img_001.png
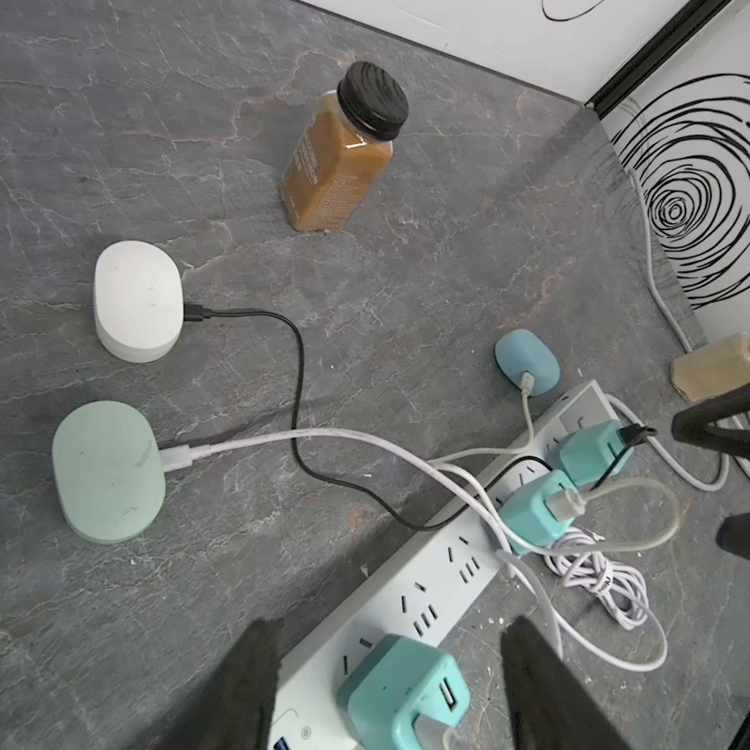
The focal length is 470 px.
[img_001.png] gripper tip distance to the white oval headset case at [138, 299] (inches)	8.2
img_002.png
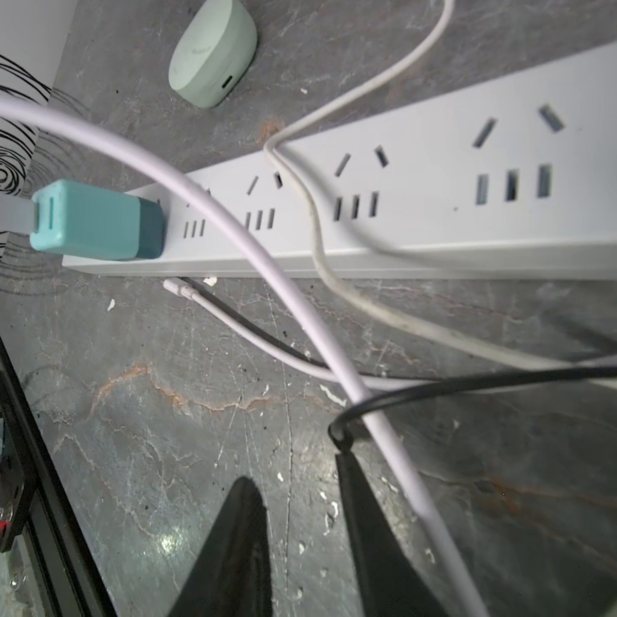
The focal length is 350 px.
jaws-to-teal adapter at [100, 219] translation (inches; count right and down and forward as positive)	-4.1, -1.9, 4.1
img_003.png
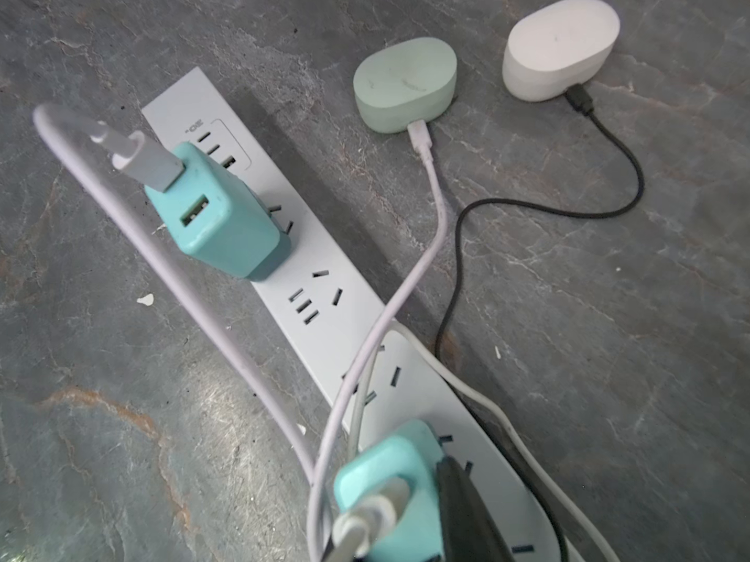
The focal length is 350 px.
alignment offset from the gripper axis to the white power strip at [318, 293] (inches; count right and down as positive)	-1.3, -0.5
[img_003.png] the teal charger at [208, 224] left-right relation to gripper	left
